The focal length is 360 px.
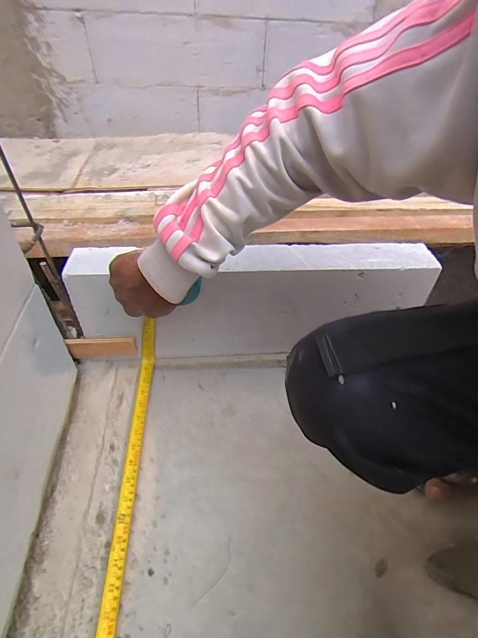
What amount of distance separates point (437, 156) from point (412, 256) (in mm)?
385

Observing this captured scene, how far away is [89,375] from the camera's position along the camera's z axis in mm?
646

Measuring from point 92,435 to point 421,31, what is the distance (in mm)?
620

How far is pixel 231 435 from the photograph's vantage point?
60.7 cm

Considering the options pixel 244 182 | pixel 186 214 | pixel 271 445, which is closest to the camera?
pixel 244 182

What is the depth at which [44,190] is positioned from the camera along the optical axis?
98.7 centimetres

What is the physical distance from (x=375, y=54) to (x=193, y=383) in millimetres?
553

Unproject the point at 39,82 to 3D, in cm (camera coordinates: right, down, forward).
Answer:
(-70.0, -82.8, 125.0)

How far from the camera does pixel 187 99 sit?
1344mm

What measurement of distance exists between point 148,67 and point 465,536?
1519 millimetres

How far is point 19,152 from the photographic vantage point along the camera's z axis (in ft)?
3.808

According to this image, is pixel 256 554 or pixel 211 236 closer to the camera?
pixel 211 236

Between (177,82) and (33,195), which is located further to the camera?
(177,82)

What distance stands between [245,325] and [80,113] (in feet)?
3.954

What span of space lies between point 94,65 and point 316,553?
59.28 inches

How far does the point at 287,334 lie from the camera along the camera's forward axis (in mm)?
664

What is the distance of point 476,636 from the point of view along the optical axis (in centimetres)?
43.1

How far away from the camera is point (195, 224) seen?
1.243 feet

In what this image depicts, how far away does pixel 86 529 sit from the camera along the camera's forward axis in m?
0.490

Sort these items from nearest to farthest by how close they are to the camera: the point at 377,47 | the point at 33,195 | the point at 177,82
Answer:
the point at 377,47 → the point at 33,195 → the point at 177,82

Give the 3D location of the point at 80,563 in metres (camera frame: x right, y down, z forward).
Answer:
(-0.206, 0.317, 0.463)

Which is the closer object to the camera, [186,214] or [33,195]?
[186,214]

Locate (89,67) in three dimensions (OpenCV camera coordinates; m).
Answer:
(-0.512, -0.858, 1.216)
